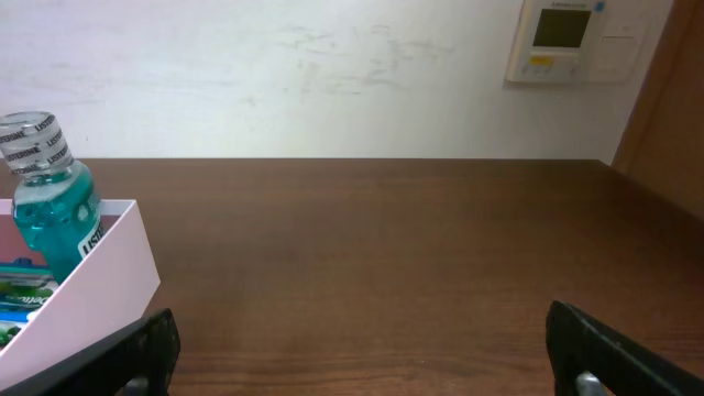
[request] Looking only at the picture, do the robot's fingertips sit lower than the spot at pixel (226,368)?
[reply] No.
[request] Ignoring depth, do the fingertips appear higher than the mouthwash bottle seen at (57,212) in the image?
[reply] No.
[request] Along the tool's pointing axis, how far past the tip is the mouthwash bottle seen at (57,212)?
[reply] Around 12.8 centimeters to go.
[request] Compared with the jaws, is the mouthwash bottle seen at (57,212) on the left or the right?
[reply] It's left for the mouthwash bottle seen at (57,212).
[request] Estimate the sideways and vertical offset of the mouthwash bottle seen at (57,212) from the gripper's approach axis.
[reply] Move the gripper 18.7 centimeters left and 3.2 centimeters down.
